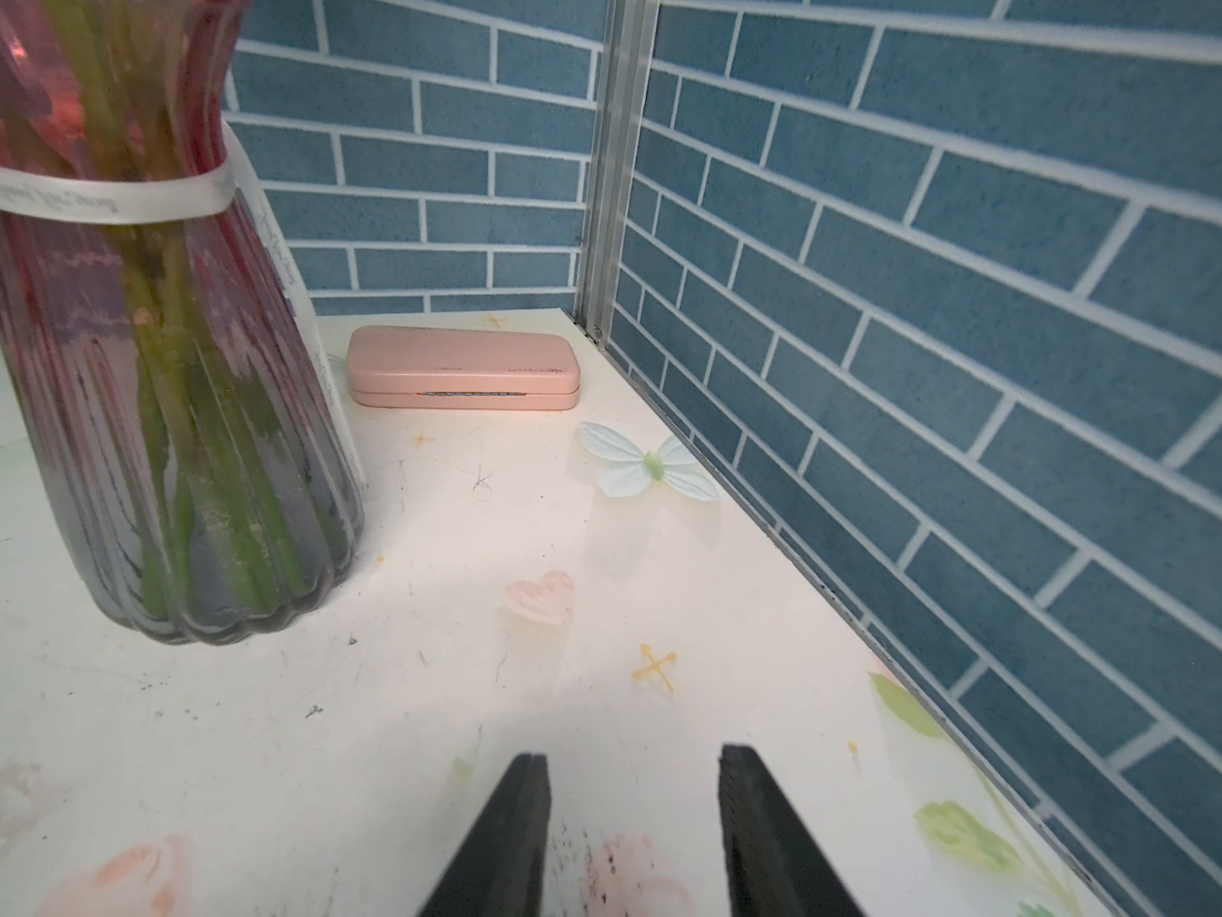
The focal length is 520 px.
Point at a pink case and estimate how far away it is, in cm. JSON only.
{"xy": [463, 368], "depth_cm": 38.3}
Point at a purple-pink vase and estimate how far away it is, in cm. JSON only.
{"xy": [143, 396], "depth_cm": 16.4}
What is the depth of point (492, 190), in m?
0.487
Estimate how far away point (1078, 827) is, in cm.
25.6
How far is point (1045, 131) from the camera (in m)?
0.224
